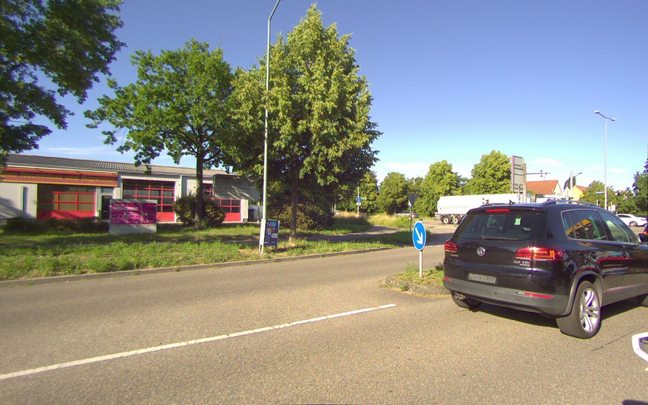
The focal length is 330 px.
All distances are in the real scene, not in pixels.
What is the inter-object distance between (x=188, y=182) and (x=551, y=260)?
98.2 ft

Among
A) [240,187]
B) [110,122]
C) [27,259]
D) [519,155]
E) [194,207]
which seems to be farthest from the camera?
[519,155]

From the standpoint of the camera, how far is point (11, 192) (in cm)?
2336

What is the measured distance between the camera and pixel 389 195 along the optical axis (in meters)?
77.8

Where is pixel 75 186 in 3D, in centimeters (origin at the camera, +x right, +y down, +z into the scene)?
(-1927, -135, 2553)

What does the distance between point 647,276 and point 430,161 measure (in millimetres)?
70267

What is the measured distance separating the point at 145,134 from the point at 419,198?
69.1 meters

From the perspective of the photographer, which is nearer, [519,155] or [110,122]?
[110,122]

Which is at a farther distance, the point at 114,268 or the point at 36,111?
the point at 36,111

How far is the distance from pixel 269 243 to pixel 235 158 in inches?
125

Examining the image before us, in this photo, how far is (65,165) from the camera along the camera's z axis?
986 inches

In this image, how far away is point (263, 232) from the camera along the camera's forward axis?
1155cm

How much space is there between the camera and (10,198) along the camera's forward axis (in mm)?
23361

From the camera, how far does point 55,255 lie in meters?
8.89

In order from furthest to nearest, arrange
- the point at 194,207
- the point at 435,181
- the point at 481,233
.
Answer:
1. the point at 435,181
2. the point at 194,207
3. the point at 481,233

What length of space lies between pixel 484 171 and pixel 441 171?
32.0 ft

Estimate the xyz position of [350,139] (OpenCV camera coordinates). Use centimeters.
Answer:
(91, -235, 1242)

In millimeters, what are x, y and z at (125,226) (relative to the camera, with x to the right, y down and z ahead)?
(-9748, 1015, 16146)

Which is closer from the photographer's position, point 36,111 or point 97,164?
point 36,111

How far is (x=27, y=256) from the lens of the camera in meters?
8.00

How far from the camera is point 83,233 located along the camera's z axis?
15.1 metres

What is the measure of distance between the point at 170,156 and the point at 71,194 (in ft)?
49.3

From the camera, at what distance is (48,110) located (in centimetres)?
960
